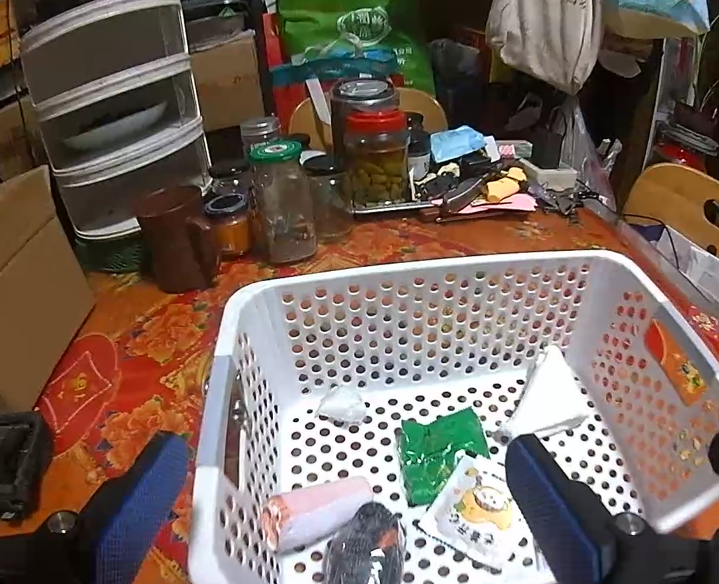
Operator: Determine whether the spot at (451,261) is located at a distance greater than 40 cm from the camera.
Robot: no
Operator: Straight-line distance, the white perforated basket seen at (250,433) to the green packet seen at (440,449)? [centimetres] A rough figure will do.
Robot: approx. 13 cm
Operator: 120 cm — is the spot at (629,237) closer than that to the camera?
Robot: yes
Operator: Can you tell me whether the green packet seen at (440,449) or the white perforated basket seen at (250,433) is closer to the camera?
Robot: the white perforated basket
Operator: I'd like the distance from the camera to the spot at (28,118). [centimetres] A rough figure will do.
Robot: approx. 67 cm
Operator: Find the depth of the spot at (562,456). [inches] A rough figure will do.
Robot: approx. 11 in
